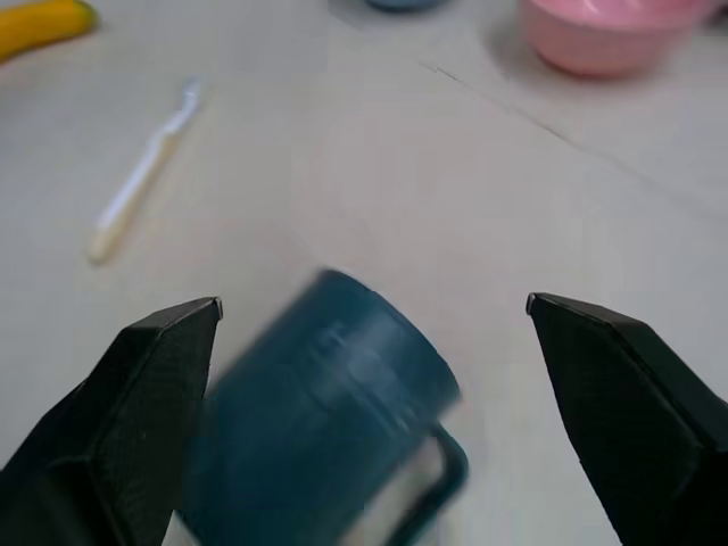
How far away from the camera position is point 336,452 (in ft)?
0.443

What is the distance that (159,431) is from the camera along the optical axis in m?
0.070

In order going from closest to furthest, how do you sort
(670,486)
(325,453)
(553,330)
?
(670,486), (553,330), (325,453)

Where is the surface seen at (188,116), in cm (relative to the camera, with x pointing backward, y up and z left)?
(-34.0, 11.9, 12.9)

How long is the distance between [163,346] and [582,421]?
0.074m

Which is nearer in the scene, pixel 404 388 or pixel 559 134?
pixel 404 388

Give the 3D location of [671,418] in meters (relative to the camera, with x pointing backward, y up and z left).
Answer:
(-0.060, -0.020, -0.043)

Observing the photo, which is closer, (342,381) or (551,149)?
(342,381)

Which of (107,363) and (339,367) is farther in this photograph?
(339,367)

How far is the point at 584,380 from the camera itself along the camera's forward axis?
80 mm

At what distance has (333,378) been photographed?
0.140 metres

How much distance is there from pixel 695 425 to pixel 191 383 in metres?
0.081

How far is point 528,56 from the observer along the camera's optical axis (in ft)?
1.152

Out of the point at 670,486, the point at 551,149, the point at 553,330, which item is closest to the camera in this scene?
the point at 670,486

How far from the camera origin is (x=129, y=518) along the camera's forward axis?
0.061 m

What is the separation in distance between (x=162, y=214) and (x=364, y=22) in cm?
25.6

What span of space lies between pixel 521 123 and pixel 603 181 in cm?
7.0

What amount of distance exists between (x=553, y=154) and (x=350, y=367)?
0.229m

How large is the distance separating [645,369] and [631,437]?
0.011m

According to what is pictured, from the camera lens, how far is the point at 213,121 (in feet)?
1.117

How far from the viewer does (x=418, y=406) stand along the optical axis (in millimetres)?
148

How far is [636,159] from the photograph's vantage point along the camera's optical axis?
0.285 meters

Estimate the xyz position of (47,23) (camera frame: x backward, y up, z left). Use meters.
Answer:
(-0.377, 0.212, 0.263)
